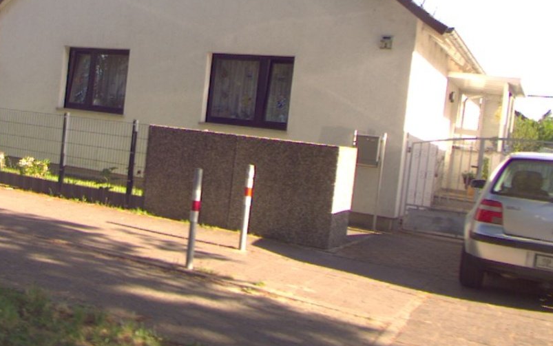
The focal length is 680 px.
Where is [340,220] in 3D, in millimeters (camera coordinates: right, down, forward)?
(763, 567, 9001)

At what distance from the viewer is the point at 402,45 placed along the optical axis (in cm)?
1120

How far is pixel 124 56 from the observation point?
43.3 feet

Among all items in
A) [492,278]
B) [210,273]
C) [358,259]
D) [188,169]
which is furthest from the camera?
[188,169]

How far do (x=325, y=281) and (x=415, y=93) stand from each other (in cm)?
532

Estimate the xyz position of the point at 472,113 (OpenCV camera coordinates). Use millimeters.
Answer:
(5029, -1544, 19546)

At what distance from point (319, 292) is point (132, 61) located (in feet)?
25.4

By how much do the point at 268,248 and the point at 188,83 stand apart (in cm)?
496

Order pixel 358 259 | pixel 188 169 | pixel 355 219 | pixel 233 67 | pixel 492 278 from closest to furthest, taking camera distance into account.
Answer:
pixel 492 278
pixel 358 259
pixel 188 169
pixel 355 219
pixel 233 67

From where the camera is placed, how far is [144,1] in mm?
12767

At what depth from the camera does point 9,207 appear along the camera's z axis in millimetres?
8739

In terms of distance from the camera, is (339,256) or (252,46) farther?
(252,46)

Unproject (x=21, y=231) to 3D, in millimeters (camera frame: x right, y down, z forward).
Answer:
(-2816, 643, 7220)

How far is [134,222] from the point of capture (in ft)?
28.8

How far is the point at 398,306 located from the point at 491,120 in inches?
453

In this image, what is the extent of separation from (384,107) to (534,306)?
4.61 meters

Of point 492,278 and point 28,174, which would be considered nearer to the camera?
point 492,278

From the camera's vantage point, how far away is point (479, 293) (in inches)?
304

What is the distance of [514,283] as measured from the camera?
821cm

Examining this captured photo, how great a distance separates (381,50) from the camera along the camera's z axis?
11307 millimetres

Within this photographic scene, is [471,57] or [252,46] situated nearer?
[252,46]

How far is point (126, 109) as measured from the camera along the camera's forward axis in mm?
12900

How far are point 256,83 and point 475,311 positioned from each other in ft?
22.4
